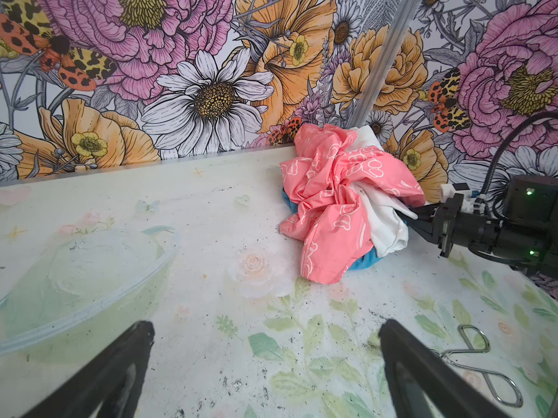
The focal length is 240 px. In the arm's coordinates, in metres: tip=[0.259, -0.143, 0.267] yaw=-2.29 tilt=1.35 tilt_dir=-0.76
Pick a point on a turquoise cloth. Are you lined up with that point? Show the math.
Turquoise cloth: pixel (362, 263)
Where the gripper would land if it went straight down: below the picture
Gap right in the picture: about 0.236 m
Gap up in the picture: about 0.236 m
Picture right, in the arm's axes = (cos(yaw), sin(yaw)) = (cos(-2.29), sin(-2.29)) = (-0.659, -0.752)
Picture up, in the arm's axes = (-sin(yaw), cos(yaw)) = (0.752, -0.659)
Move = gap right * picture right + gap up * picture up = 0.236 * (-0.659, -0.752) + 0.236 * (0.752, -0.659) = (0.022, -0.333) m
Target = tip + move = (0.259, -0.143) + (0.022, -0.333) = (0.281, -0.476) m
Distance to move = sqrt(0.022^2 + (-0.333)^2) = 0.334 m
Lined up (within 0.02 m)? 0.334 >= 0.02, so no
